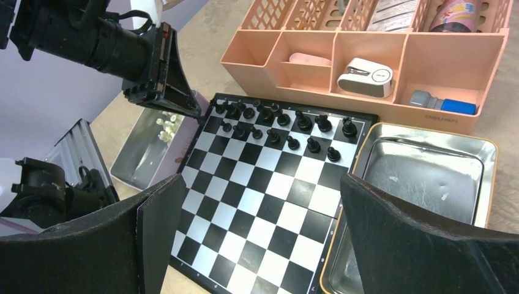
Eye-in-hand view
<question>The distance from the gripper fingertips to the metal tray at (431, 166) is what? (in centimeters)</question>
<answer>24.2</answer>
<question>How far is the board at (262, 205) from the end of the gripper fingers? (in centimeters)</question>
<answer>21.0</answer>
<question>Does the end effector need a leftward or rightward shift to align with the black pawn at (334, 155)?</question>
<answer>right</answer>
